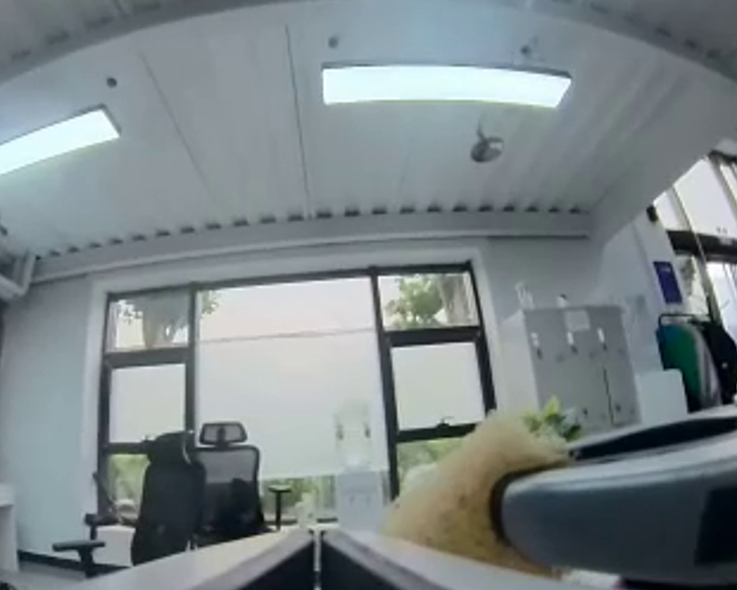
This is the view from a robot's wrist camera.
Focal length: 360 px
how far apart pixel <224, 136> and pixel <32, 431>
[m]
Around 2.96 meters
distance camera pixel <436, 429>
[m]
Around 2.83 meters
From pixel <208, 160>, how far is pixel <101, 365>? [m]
Around 2.13 meters
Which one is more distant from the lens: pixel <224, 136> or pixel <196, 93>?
Pixel <224, 136>
